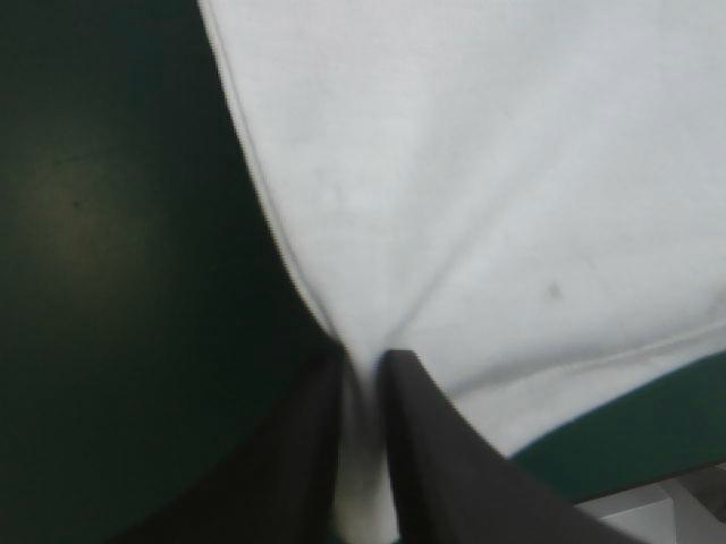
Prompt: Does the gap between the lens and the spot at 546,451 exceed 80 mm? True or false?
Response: True.

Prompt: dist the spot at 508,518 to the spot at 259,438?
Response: Around 38 mm.

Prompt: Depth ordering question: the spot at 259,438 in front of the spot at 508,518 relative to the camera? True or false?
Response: False.

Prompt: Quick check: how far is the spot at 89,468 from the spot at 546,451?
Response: Around 159 mm.

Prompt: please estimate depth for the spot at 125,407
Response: Around 187 mm.

